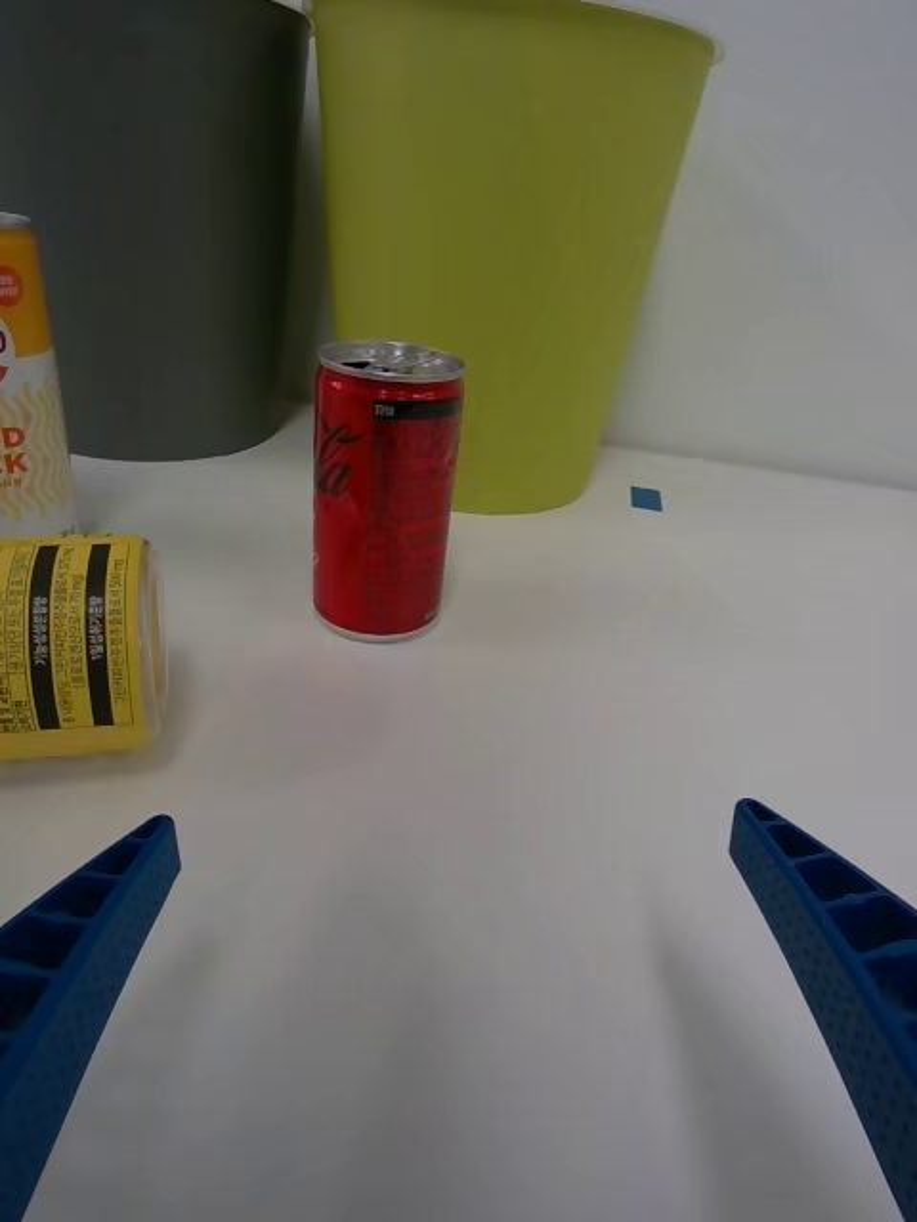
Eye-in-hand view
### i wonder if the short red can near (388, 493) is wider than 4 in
No.

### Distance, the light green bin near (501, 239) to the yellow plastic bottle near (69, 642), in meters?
~0.263 m.

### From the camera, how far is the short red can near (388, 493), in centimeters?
~26.2 cm.

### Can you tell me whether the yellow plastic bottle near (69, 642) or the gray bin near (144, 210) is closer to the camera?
The yellow plastic bottle.

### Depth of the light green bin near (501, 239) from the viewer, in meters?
~0.341 m.

